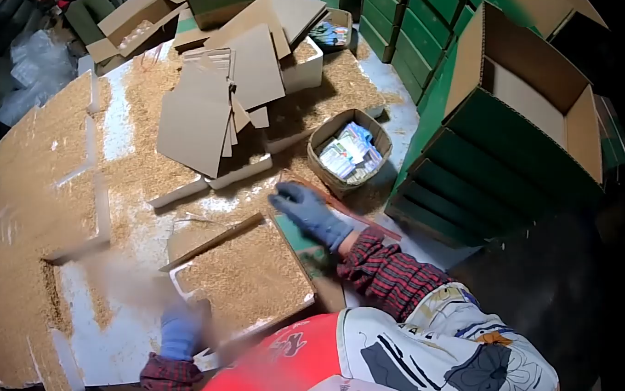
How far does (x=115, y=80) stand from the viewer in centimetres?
88.5

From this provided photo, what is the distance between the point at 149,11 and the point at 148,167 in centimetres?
138.0

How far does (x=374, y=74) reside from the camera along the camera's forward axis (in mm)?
883

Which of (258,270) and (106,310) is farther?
(106,310)

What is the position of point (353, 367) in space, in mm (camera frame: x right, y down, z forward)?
(46, 173, 245)

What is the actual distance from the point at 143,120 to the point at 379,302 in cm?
88.7

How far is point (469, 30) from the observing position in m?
0.298

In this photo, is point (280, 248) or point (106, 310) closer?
point (280, 248)

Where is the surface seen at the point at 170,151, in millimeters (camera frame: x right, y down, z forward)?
(-387, -121, 696)

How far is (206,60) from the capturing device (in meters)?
0.623

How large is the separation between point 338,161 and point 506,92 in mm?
454

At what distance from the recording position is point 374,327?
1.009 ft

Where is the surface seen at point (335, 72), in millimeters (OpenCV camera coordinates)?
(77, -368, 790)

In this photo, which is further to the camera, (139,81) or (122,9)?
(122,9)

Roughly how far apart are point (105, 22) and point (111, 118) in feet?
3.461

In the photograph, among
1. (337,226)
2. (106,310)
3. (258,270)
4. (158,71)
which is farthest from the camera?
(158,71)

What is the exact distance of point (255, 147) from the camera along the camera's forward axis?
715mm

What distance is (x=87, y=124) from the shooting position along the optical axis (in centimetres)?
75.0

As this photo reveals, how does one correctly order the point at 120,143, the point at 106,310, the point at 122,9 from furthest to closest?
the point at 122,9
the point at 120,143
the point at 106,310

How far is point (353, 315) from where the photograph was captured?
1.130 ft

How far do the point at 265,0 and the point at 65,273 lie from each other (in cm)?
103.8

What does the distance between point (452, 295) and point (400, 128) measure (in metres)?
0.597

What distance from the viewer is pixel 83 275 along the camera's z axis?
660 millimetres
